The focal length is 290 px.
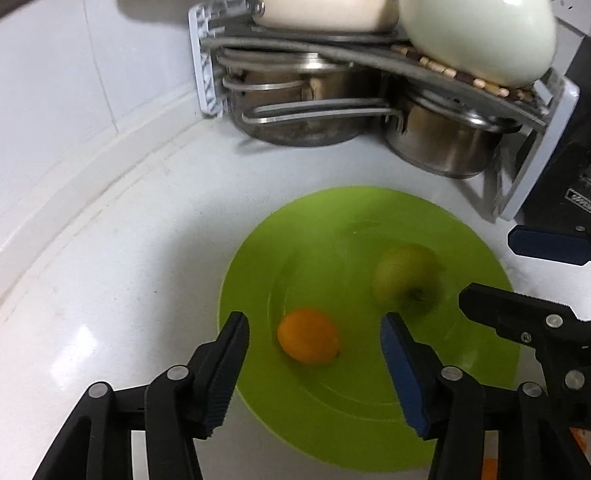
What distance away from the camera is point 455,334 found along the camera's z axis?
0.178m

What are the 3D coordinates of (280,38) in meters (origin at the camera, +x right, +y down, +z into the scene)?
(-0.019, -0.197, 0.233)

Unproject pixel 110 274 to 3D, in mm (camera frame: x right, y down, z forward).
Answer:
(-166, 30, 219)

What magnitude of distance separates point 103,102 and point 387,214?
32.9 cm

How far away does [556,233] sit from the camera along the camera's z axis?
0.364 feet

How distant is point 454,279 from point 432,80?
166mm

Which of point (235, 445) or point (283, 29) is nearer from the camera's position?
point (235, 445)

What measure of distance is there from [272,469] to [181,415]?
116 mm

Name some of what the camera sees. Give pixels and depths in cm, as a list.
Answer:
- green plate (365, 433): 13.5 cm

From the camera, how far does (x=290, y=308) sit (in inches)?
7.74

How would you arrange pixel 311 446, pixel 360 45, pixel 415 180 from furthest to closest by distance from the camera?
1. pixel 415 180
2. pixel 360 45
3. pixel 311 446

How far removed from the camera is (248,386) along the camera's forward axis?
150 mm

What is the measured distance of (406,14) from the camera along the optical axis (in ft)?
0.584

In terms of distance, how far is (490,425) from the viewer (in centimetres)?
5.6

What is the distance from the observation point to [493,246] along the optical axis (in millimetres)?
235

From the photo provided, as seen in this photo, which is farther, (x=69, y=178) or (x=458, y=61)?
(x=69, y=178)

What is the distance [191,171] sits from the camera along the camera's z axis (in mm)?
306

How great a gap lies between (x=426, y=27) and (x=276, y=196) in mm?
209
